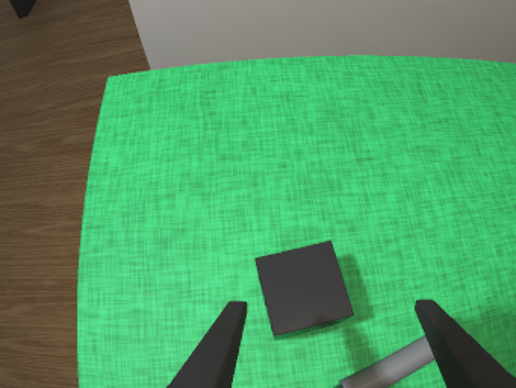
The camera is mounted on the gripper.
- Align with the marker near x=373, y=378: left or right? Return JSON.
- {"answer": "right"}
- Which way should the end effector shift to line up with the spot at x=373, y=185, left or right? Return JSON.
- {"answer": "right"}
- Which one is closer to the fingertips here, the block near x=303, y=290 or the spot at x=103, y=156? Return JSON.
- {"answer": "block near x=303, y=290"}
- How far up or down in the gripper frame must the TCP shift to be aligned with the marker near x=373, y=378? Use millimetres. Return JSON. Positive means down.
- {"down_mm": 84}
